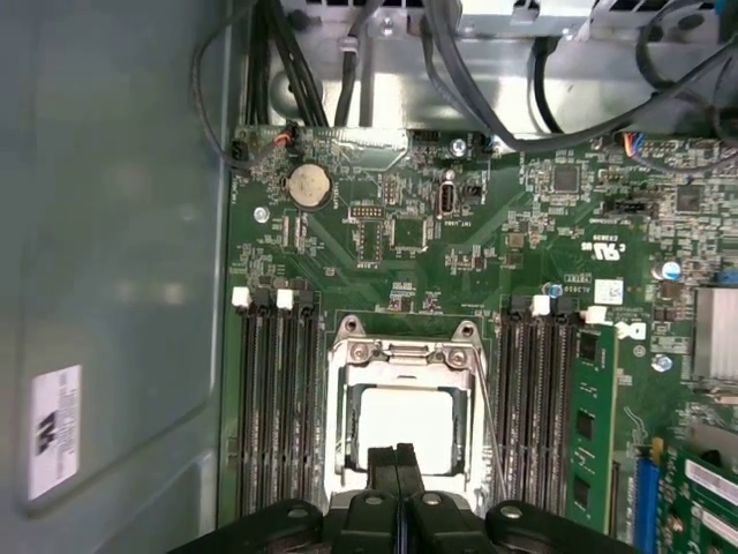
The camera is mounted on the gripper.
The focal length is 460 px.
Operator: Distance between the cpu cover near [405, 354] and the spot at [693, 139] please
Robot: ~17.1 cm.
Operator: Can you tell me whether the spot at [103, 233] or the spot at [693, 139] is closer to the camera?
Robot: The spot at [103, 233].
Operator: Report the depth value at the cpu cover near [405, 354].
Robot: ~21.5 cm.
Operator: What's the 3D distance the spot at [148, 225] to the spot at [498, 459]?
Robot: ~18.2 cm.
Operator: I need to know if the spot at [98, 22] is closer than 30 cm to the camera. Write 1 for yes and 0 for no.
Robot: 1
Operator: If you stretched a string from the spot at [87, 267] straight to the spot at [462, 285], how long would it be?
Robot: ~15.5 cm.
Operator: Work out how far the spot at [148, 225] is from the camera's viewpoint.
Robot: ~15.7 cm.
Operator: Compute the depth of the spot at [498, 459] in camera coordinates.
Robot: ~21.6 cm.
